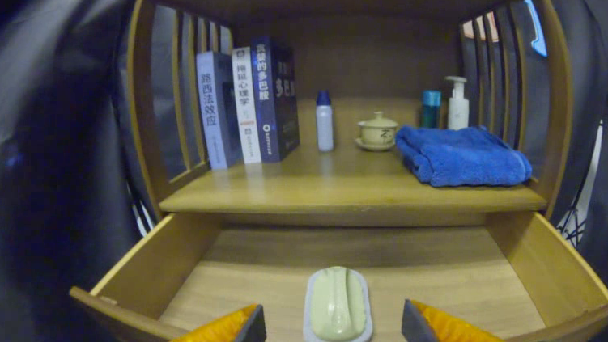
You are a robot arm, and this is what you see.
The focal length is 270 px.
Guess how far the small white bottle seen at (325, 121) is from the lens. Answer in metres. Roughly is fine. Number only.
0.51
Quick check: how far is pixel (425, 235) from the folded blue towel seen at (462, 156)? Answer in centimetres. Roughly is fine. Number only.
18
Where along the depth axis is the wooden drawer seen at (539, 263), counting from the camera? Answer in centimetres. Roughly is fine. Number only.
21
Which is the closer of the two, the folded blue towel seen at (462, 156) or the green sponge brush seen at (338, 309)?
green sponge brush
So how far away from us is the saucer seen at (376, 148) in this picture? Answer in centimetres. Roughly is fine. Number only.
50
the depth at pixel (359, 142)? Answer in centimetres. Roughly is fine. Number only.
52
